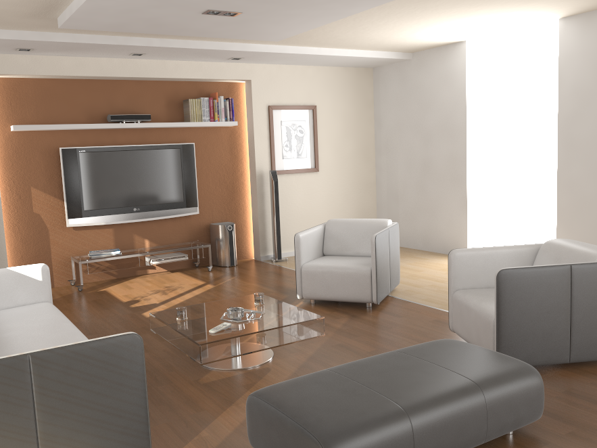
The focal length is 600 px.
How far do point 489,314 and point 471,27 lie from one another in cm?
376

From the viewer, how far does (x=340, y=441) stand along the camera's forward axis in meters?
2.27

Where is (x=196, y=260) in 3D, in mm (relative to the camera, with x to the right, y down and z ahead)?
(-1300, 461, 7595)

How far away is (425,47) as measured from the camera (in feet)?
24.4

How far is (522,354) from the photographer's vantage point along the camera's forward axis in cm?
363

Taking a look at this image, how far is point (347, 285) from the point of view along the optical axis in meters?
5.26

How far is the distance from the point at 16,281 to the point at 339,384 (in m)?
2.75

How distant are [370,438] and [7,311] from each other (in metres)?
2.97

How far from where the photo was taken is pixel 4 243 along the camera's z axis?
614cm

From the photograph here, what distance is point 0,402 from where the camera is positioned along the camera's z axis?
7.50 ft

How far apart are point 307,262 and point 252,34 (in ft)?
7.27

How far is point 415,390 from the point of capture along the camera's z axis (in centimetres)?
262

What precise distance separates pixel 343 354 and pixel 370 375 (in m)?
1.33

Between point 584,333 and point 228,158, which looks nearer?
point 584,333

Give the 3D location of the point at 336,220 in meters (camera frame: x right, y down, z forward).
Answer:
(0.37, -0.03, 5.96)

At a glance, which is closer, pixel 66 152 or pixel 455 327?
pixel 455 327

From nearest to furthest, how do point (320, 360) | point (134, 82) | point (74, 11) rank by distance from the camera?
point (320, 360) → point (74, 11) → point (134, 82)

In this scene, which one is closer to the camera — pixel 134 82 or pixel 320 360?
pixel 320 360

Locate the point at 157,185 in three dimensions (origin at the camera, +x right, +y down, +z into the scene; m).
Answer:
(-1.69, -0.46, 7.14)

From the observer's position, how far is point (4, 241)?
6.14 m

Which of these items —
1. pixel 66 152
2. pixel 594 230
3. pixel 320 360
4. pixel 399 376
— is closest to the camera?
pixel 399 376

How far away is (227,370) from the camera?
390 cm

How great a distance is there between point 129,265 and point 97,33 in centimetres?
258
